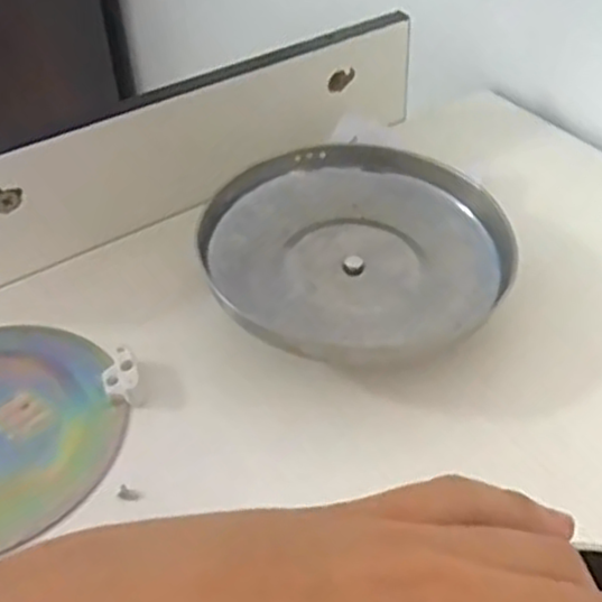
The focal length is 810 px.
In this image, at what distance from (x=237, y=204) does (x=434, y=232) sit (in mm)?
130

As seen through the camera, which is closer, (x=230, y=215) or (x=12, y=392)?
(x=12, y=392)

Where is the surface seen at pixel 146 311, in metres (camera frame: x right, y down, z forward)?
(-0.097, 0.005, 0.521)

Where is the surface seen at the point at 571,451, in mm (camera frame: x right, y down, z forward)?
(146, 81, 436)

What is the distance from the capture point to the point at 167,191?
57.2cm

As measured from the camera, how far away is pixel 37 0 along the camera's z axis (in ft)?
4.166

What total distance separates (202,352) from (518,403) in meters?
0.186

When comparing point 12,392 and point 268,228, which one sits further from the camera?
point 268,228

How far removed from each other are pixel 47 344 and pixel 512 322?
27.8 centimetres

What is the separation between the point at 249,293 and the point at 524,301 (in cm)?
17.0

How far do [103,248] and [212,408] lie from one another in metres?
0.167

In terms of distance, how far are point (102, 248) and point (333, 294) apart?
178 mm

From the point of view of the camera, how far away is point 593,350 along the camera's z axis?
1.581 feet

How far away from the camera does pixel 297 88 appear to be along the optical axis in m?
0.585

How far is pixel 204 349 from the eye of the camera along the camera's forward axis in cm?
49.3

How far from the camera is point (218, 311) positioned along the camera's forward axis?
507 mm

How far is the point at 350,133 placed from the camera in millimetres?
597

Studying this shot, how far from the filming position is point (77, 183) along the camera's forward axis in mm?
530

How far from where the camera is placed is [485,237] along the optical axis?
0.511 metres

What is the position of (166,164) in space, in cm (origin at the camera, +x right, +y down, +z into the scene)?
(-9.1, -9.4, 55.8)

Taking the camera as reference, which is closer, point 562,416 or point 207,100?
point 562,416
